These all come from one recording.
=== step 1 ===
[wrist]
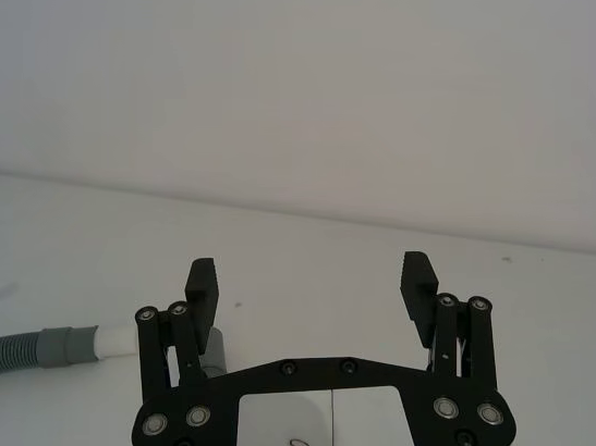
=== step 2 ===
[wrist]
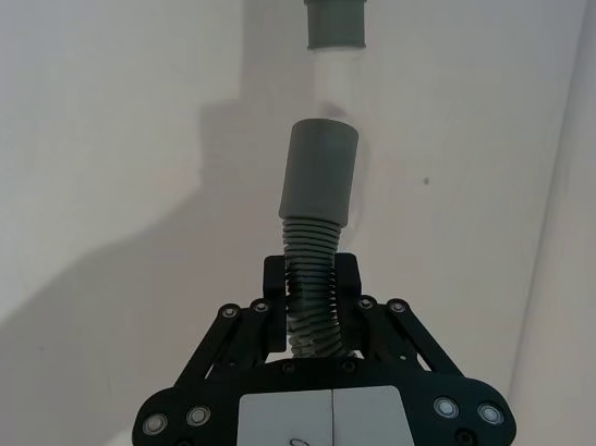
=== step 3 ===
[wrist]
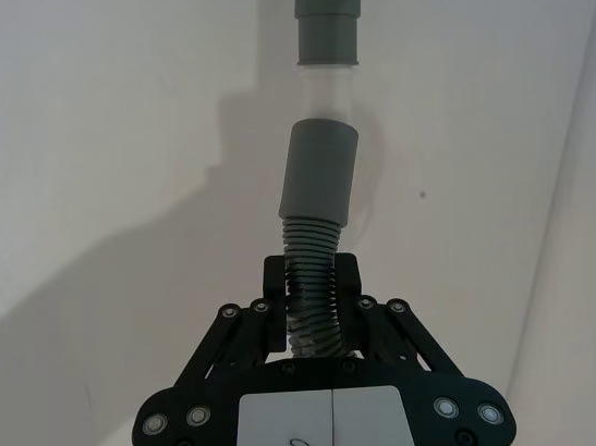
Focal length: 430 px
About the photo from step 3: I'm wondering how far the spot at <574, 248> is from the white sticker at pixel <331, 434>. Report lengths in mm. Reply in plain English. Measured point to point, the white sticker at pixel <331, 434> and the spot at <574, 248> are 328 millimetres apart.
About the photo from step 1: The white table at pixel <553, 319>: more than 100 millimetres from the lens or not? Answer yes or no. yes
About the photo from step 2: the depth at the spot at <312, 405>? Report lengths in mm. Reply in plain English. The spot at <312, 405> is at a depth of 104 millimetres.
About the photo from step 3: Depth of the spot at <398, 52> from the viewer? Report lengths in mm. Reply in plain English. From the lens, the spot at <398, 52> is about 241 millimetres away.
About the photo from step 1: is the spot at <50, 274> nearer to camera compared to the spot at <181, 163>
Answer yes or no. yes
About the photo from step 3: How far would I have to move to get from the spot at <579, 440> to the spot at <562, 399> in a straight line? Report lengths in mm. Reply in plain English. A string stretched from the spot at <579, 440> to the spot at <562, 399> would measure 47 millimetres.
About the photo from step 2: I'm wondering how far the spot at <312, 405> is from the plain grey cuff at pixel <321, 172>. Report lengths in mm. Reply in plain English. From the plain grey cuff at pixel <321, 172> to the spot at <312, 405> it is 92 millimetres.
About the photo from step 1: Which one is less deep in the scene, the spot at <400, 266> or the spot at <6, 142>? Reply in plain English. Depth-wise, of the spot at <400, 266> and the spot at <6, 142>, the nearer is the spot at <400, 266>.
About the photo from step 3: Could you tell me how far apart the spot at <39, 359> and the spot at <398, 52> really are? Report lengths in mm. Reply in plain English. The vector from the spot at <39, 359> to the spot at <398, 52> has a length of 252 millimetres.
